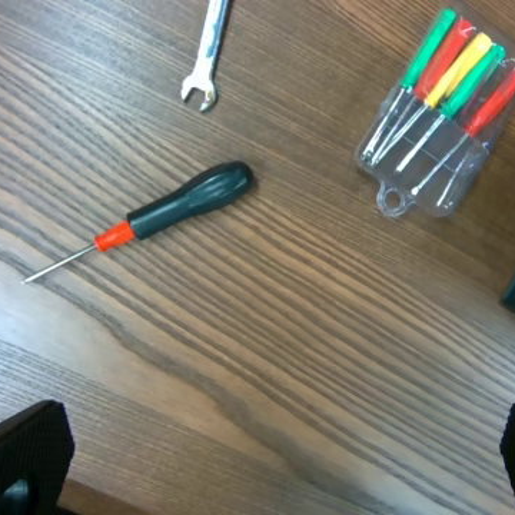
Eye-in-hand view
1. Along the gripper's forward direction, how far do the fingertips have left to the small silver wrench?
About 8.6 in along the axis.
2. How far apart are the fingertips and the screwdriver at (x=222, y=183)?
My estimate: 7.5 in.
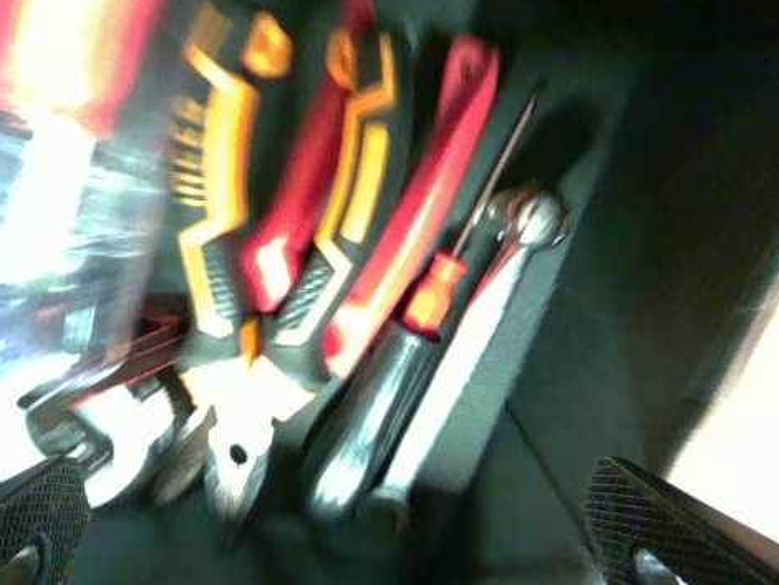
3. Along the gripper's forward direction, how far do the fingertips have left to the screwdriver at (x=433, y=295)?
About 2.6 in along the axis.
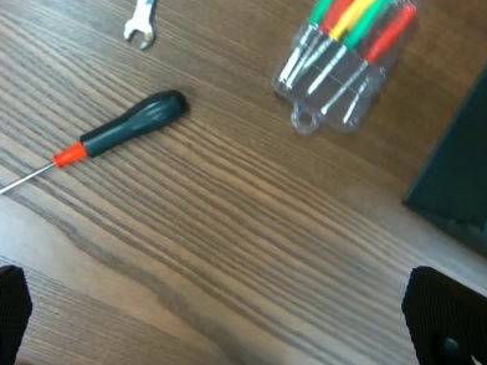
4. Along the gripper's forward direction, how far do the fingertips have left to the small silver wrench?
About 8.6 in along the axis.
